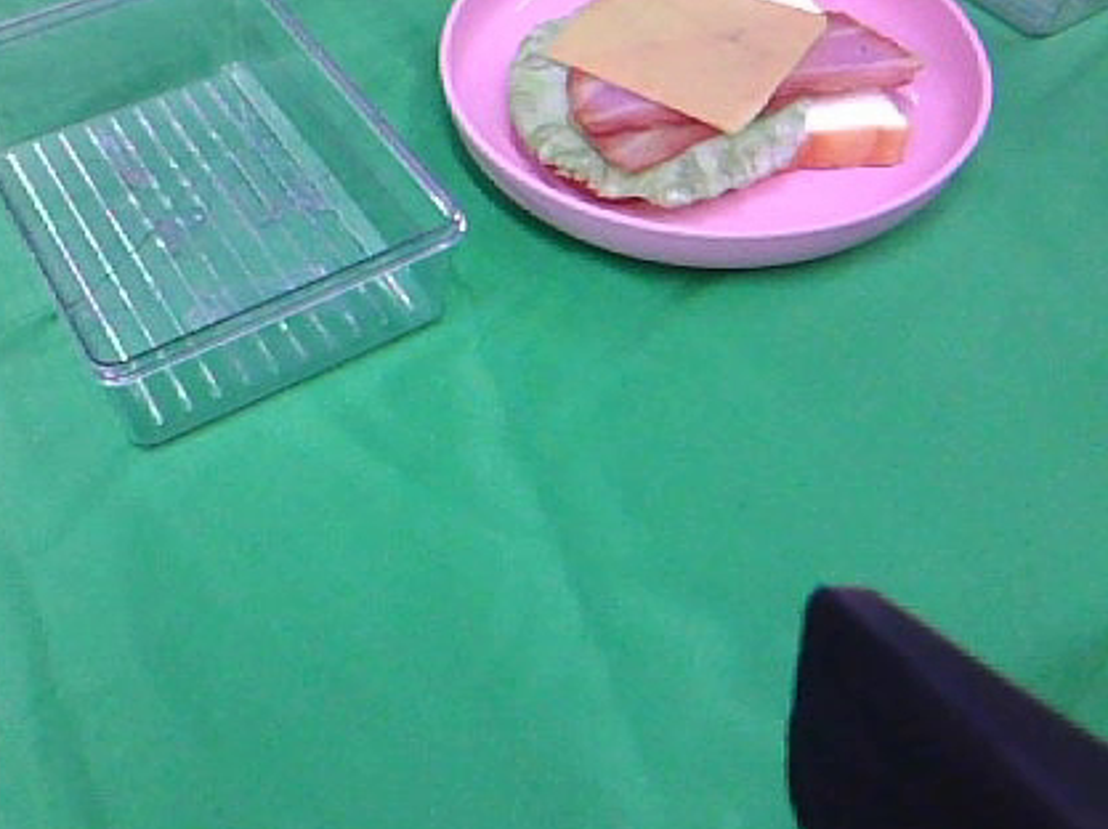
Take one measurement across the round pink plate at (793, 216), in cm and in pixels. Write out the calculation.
Actual size ≈ 20.6 cm
Opposite edges: (445, 83), (989, 83)
Size in the image = 989 - 445 = 544 px
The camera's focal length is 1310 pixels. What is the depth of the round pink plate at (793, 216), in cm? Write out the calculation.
Distance from the camera = focal length * actual size / size in the image = 1310 * 20.6 / 544 = 49.6 cm
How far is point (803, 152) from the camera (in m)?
0.501
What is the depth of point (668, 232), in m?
0.458
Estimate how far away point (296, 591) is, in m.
0.401
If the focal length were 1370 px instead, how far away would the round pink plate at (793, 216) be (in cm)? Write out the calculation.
Distance from the camera = focal length * actual size / size in the image = 1370 * 20.6 / 544 = 51.9 cm
